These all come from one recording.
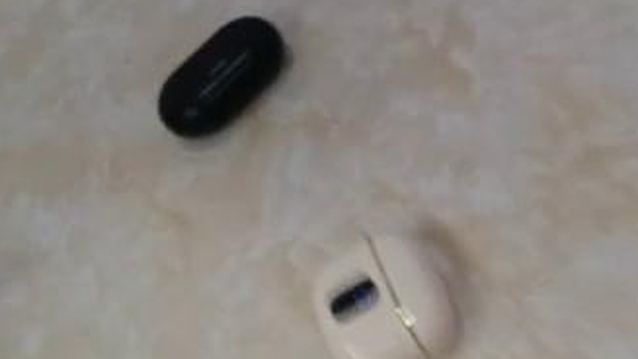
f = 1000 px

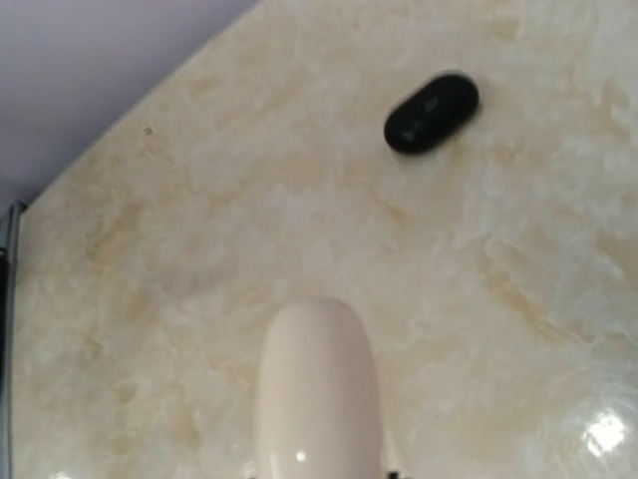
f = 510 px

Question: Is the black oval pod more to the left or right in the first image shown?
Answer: left

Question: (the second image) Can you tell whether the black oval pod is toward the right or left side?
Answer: right

